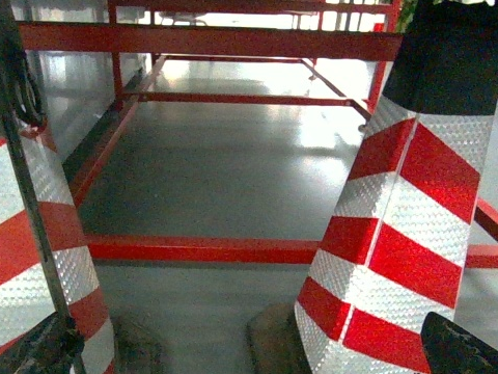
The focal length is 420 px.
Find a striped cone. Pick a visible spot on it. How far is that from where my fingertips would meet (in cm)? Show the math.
Where the fingertips would meet: pixel (247, 331), depth ≈ 10.0 cm
Striped cone: pixel (386, 267), depth ≈ 55.9 cm
Ahead = object depth − fingertip depth = 55.9 − 10.0 = 45.9 cm
Right of the fingertips ≈ 22.4 cm
Down from the fingertips ≈ 1.9 cm
Distance = √(ahead² + right² + down²) = √(45.9² + 22.4² + 1.9²) = 51.1 cm
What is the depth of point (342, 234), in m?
0.622
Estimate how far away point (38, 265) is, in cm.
45.2
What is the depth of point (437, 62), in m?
0.461
